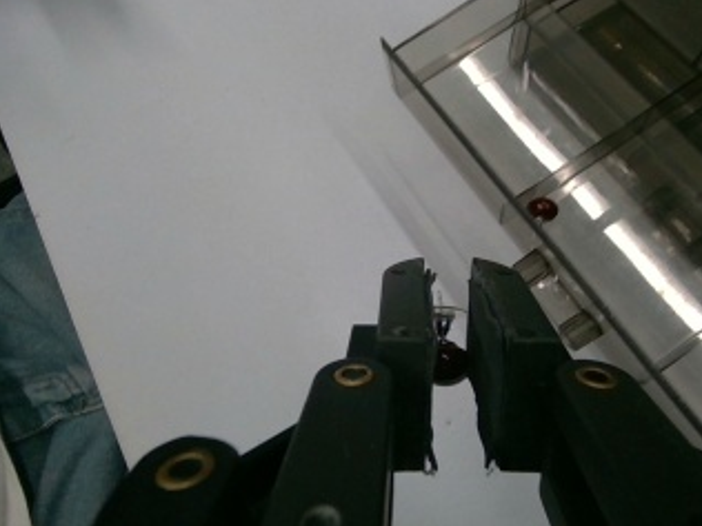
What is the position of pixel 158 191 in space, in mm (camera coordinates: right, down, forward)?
(-97, -36, 255)

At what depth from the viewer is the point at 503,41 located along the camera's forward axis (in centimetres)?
24.3

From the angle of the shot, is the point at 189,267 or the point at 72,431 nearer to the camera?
the point at 189,267

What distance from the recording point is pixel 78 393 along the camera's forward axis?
358mm

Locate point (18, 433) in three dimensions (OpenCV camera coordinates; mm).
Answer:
(-230, 119, 357)

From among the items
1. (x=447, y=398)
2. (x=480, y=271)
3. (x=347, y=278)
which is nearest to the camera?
(x=480, y=271)

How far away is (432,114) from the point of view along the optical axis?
0.570ft

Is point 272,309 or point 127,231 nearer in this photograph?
point 272,309

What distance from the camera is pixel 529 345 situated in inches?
2.77

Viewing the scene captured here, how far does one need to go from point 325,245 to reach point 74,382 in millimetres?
247

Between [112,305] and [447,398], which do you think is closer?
[447,398]

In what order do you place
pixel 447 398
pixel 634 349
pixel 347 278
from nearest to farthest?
1. pixel 634 349
2. pixel 447 398
3. pixel 347 278

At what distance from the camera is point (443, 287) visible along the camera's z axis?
209mm

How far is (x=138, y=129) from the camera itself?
0.887ft

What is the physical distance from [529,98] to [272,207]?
0.450 feet

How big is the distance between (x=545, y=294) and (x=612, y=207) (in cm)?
7.9

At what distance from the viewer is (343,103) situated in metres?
0.25

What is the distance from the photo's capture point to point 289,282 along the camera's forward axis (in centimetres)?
22.4

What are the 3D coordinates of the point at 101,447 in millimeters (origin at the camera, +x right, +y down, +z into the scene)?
(-169, 125, 343)

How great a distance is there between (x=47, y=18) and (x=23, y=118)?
0.07 m

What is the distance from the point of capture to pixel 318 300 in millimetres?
219

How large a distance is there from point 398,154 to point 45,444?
1.035 feet
